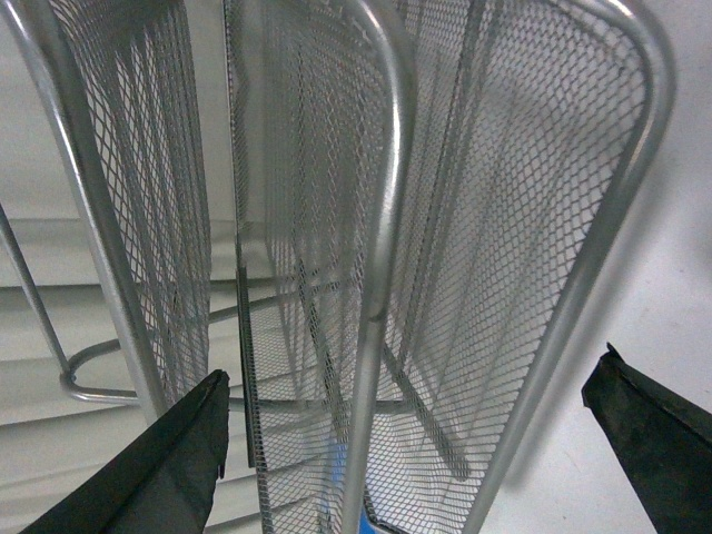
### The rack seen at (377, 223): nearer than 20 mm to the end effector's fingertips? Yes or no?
No

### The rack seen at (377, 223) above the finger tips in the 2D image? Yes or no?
Yes

